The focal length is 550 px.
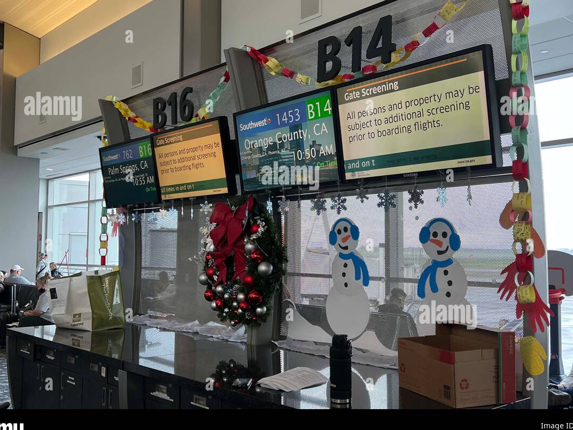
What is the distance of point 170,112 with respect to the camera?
478cm

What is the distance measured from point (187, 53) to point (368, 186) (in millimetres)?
3491

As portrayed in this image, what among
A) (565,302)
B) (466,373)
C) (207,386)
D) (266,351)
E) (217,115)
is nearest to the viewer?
(466,373)

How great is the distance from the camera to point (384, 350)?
301 centimetres

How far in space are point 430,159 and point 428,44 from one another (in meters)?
0.67

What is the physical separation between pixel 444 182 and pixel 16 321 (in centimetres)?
827

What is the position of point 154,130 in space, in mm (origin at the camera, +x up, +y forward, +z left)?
(725, 4753, 1134)

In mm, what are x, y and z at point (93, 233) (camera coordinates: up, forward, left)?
(-534, 15704, 5451)

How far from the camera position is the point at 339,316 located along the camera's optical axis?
3237 mm

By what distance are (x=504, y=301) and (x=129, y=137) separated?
380 centimetres

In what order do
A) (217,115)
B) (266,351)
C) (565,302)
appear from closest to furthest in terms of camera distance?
(266,351) < (217,115) < (565,302)

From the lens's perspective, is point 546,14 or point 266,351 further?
point 546,14

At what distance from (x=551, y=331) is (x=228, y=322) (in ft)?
11.6

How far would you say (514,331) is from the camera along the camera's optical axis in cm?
251

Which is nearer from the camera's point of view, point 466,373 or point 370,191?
point 466,373

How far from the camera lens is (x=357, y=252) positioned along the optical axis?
3.19 meters

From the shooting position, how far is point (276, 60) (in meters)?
3.69

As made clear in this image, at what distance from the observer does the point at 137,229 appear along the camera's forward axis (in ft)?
16.3

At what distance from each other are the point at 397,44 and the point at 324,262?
1350 millimetres

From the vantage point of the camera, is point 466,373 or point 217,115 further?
point 217,115

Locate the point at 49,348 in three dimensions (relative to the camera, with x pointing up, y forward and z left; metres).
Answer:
(-0.98, 4.11, 1.75)

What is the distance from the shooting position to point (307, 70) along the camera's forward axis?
3.64m

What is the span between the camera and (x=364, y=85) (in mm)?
2936
